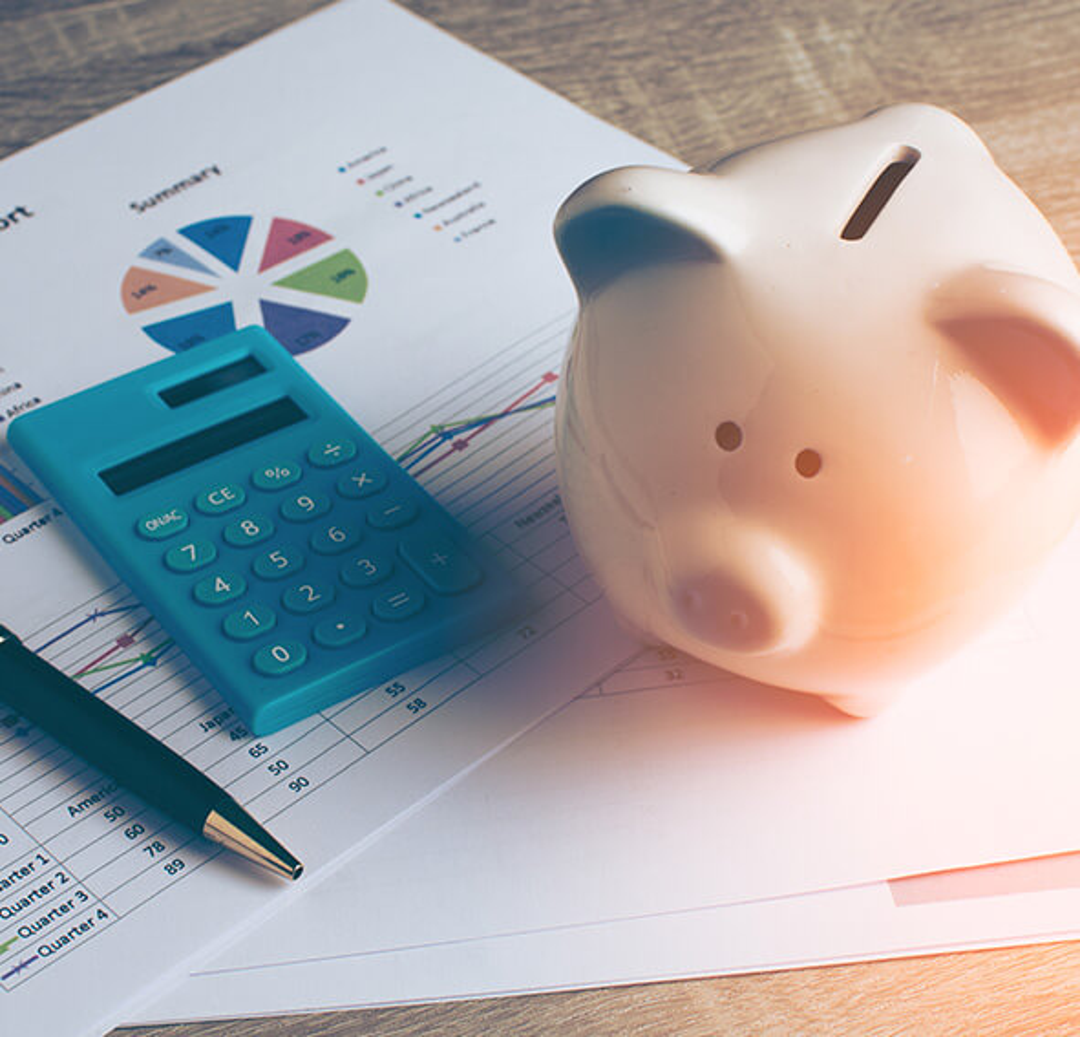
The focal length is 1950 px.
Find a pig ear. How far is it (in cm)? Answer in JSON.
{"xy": [635, 224], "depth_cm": 38.4}
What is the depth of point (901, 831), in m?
0.426
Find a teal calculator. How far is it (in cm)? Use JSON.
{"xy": [264, 525], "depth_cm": 46.8}
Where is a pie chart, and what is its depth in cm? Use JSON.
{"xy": [243, 282], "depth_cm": 55.7}
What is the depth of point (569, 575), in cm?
47.5
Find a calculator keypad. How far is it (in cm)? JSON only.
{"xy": [313, 555], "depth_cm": 46.5}
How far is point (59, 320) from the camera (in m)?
0.545
